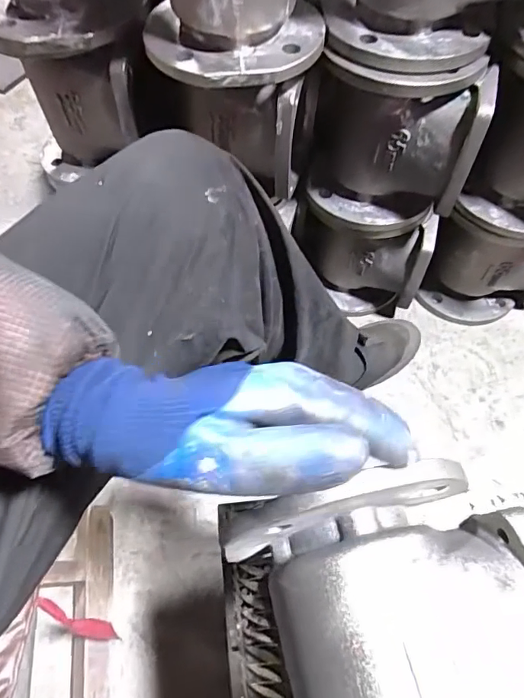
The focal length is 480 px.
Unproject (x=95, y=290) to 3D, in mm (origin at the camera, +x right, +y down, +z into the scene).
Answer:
(-110, -39, 316)

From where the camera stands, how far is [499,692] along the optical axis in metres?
0.252

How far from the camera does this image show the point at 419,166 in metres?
0.531

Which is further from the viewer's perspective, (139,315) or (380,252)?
(380,252)

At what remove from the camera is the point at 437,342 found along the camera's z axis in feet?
2.483

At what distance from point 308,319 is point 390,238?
25.8cm

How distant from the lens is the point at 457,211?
0.598m

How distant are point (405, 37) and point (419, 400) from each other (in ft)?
1.518

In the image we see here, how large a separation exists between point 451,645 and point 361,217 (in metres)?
0.478

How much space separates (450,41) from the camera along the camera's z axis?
0.448 metres

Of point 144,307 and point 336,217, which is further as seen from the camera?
point 336,217

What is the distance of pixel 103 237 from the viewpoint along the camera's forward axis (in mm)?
306

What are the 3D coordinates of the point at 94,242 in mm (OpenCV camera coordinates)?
(-108, -69, 308)

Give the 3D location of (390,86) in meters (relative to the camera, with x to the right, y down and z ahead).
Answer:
(0.119, -0.243, 0.437)

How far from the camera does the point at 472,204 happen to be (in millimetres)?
601

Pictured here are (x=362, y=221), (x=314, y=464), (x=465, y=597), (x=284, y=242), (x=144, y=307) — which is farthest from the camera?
(x=362, y=221)

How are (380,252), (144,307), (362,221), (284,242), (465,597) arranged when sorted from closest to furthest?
(465,597), (144,307), (284,242), (362,221), (380,252)

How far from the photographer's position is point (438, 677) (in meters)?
0.252

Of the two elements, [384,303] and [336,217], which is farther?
[384,303]

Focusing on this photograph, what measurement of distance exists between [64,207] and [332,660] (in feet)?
1.046

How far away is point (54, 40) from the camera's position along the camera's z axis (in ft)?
1.527

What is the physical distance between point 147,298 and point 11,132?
985 mm

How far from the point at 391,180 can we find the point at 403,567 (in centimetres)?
44.3
